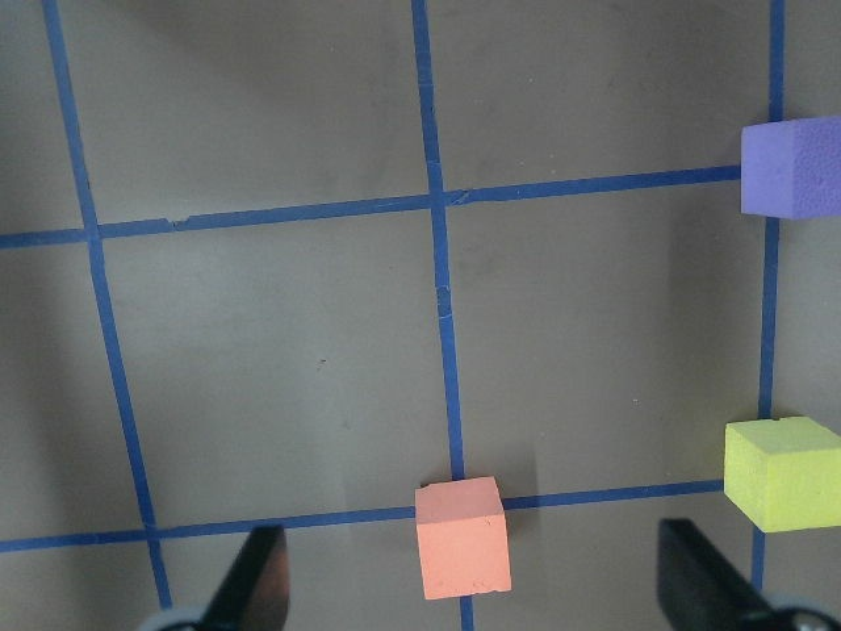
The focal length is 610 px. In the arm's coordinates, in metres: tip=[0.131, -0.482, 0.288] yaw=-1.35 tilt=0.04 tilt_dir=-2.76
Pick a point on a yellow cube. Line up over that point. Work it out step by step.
Yellow cube: at (786, 473)
Where the gripper would land: (437, 333)
Error right in the image: about 0.234 m
Error up in the image: about -0.091 m
Image right, in the arm's axes = (cos(yaw), sin(yaw)) = (cos(-1.35), sin(-1.35)) = (0.219, -0.976)
Image up, in the arm's axes = (-sin(yaw), cos(yaw)) = (0.976, 0.219)
Move = error right * image right + error up * image up = 0.234 * (0.219, -0.976) + (-0.091) * (0.976, 0.219) = (-0.038, -0.248) m
Goal = tip + move = (0.131, -0.482) + (-0.038, -0.248) = (0.093, -0.730) m
Length of the move = sqrt((-0.038)^2 + (-0.248)^2) = 0.251 m
Lined up before moving (within 0.02 m)? 0.251 >= 0.02, so no
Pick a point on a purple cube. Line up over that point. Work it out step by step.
Purple cube: at (791, 164)
Where the gripper would land: (437, 333)
Error right in the image: about 0.215 m
Error up in the image: about 0.112 m
Image right, in the arm's axes = (cos(yaw), sin(yaw)) = (cos(-1.35), sin(-1.35)) = (0.219, -0.976)
Image up, in the arm's axes = (-sin(yaw), cos(yaw)) = (0.976, 0.219)
Move = error right * image right + error up * image up = 0.215 * (0.219, -0.976) + 0.112 * (0.976, 0.219) = (0.156, -0.185) m
Goal = tip + move = (0.131, -0.482) + (0.156, -0.185) = (0.287, -0.667) m
Length of the move = sqrt(0.156^2 + (-0.185)^2) = 0.242 m
Lined up before moving (within 0.02 m)? 0.242 >= 0.02, so no
